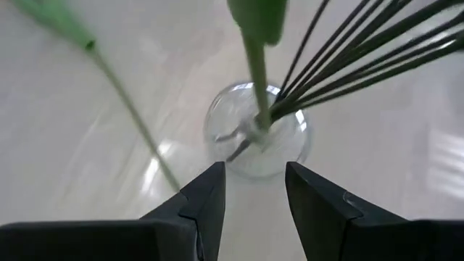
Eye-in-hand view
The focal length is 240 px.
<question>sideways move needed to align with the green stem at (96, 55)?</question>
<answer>6 inches left.</answer>
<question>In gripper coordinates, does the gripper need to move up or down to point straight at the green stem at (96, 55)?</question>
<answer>Up.</answer>
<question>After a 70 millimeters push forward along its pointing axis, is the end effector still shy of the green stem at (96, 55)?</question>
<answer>Yes.</answer>
